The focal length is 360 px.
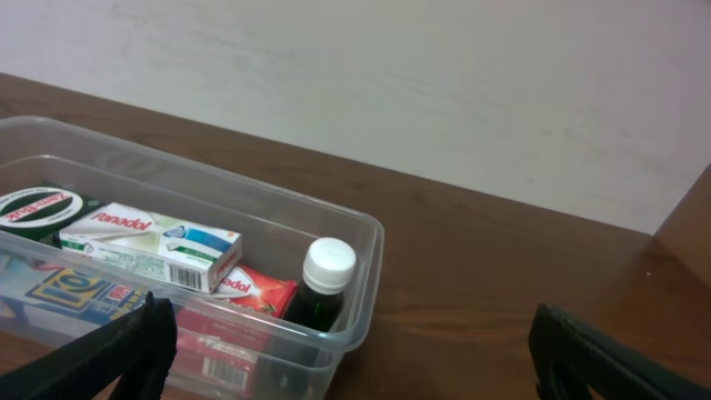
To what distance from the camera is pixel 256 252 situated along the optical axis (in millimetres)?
324

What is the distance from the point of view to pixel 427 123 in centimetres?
57.7

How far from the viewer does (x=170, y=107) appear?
23.41 inches

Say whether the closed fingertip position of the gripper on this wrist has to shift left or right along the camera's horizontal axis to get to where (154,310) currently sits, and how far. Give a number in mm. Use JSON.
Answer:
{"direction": "left", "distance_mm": 48}

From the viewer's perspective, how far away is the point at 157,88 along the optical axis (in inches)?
22.94

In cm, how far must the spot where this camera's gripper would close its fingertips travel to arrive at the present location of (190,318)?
15.1

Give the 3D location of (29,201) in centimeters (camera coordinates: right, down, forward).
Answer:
(-24.8, 0.3, 27.4)

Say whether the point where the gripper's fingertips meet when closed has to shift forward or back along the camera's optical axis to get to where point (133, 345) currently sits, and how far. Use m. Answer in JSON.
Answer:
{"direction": "back", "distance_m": 0.017}

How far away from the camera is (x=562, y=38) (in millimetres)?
509

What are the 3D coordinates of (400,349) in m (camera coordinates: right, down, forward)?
(0.041, 0.130, 0.309)

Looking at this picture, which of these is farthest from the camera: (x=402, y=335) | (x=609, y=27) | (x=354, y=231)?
(x=609, y=27)

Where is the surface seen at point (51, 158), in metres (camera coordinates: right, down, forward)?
(-0.257, -0.034, 0.306)

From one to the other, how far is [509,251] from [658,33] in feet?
1.221

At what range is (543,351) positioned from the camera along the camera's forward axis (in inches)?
3.52

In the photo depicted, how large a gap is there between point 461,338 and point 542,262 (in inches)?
8.59

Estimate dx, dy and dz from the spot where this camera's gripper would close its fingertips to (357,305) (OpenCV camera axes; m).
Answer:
(0.003, 0.032, 0.130)

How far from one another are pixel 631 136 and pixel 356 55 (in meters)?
0.454

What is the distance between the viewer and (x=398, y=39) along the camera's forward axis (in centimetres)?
52.3

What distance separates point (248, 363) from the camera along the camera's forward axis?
218mm

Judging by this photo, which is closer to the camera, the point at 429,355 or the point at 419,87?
the point at 429,355

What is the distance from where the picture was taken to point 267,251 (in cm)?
32.1

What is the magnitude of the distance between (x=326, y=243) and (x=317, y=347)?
0.200ft

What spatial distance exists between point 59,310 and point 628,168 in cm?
75.1

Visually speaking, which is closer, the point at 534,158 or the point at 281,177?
the point at 281,177

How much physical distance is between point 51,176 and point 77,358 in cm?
33.0

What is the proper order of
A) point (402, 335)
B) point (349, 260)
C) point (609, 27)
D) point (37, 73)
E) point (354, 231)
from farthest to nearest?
point (37, 73), point (609, 27), point (402, 335), point (354, 231), point (349, 260)

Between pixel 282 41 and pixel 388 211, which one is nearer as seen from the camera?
pixel 388 211
